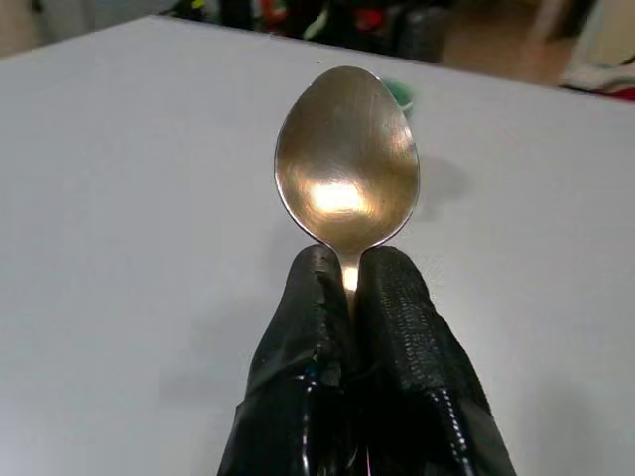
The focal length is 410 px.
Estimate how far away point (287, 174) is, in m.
0.119
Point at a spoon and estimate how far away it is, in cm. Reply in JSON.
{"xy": [345, 159], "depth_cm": 12.1}
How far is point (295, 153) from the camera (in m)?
0.120
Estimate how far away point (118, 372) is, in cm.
23.2
